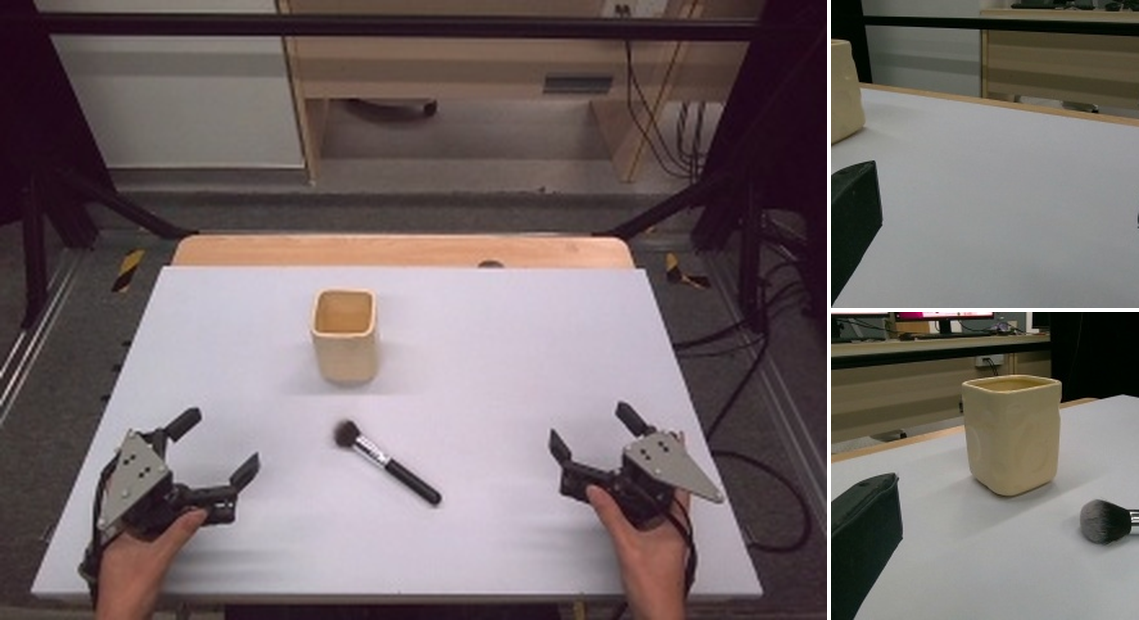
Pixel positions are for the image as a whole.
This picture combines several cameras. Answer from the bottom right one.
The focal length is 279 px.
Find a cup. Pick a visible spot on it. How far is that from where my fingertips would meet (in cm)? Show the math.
Where the fingertips would meet: pixel (1027, 484), depth ≈ 11.4 cm
Cup: pixel (1011, 431), depth ≈ 25.2 cm
Forward = object depth − fingertip depth = 25.2 − 11.4 = 13.8 cm
Right of the fingertips ≈ -0.3 cm
Down from the fingertips ≈ -3.8 cm
Total distance = √(forward² + right² + down²) = √(13.8² + (-0.3)² + (-3.8)²) = 14.3 cm
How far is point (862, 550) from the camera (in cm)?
6.8
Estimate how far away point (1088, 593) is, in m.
0.18
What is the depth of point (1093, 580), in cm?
19.2
